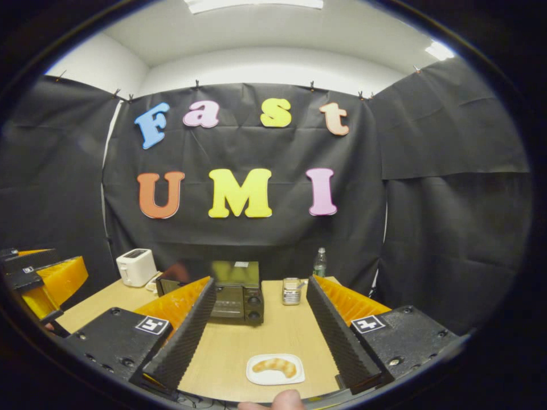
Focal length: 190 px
is the small metal holder at pixel (291, 291) more distant from the lens than the oven at pixel (235, 296) Answer: Yes.
As seen in the photo, which lies farther from the camera: the point at (198, 271) or the point at (359, 100)? Answer: point at (359, 100)
What is the depth value of the point at (292, 193) in centimeters? Answer: 101.2
Which one is less deep in the scene, the point at (121, 273) or the point at (233, 174)? Answer: point at (121, 273)
From this vantage point, how far off is the point at (191, 80) in centimeters? Answer: 92.7
What is the depth value of the point at (248, 344) in centimeters? Answer: 39.8
